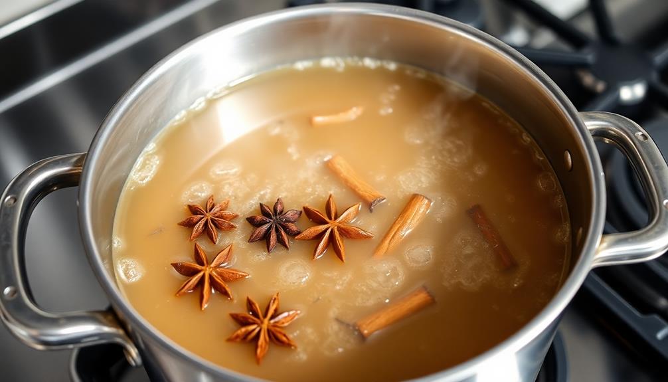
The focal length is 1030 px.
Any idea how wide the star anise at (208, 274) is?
Roughly 3.0 centimeters

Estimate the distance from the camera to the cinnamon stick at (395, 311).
Roughly 41.6 centimeters

